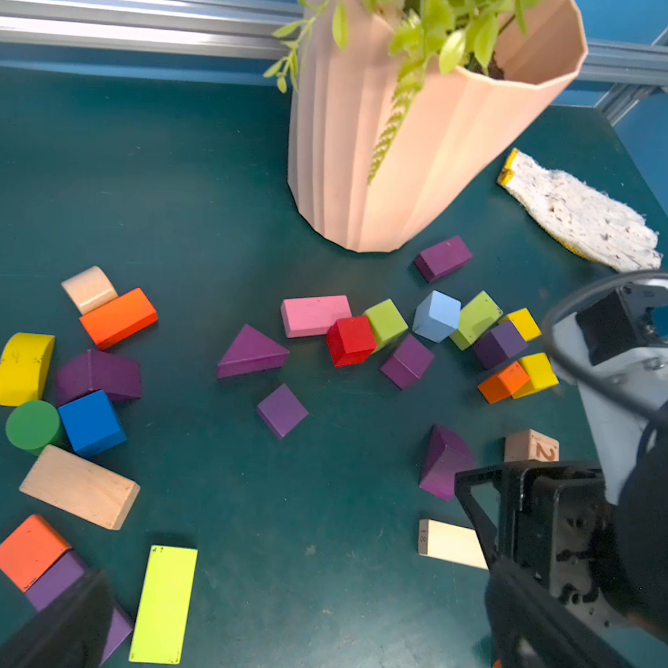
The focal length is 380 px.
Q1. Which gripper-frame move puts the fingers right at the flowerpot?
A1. 4.1 inches to the right, 4.3 inches up, 8.0 inches forward

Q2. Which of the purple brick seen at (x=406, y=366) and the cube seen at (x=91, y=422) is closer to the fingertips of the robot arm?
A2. The cube

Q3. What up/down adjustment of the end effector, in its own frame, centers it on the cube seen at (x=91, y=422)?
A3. 2.2 inches down

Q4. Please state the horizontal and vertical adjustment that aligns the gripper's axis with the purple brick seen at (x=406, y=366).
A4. 3.7 inches to the right, 2.4 inches down

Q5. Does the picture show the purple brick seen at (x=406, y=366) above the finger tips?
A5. Yes

